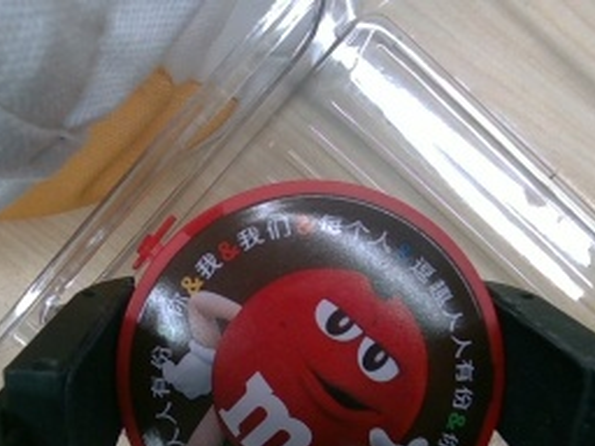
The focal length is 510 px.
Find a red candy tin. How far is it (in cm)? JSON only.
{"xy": [310, 377], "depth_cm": 6.8}
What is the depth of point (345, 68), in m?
0.16
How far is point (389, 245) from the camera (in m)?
0.07
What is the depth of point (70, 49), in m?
0.06
